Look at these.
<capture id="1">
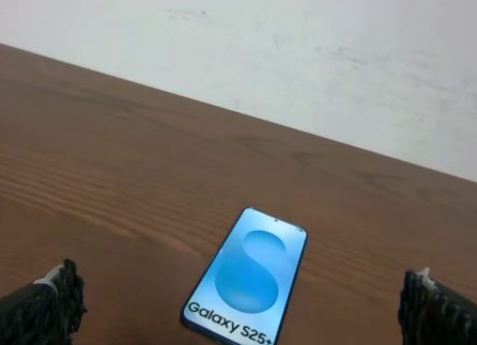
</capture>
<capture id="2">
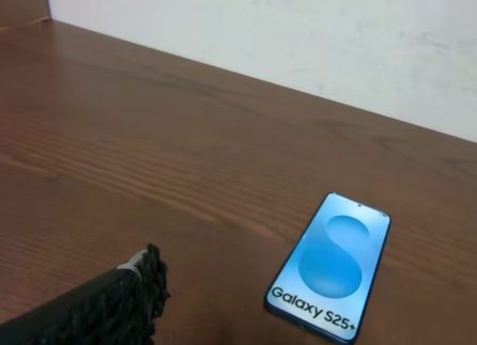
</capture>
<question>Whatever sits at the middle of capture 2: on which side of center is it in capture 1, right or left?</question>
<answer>left</answer>
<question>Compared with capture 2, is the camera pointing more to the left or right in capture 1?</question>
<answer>right</answer>
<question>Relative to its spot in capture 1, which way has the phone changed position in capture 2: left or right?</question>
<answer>right</answer>
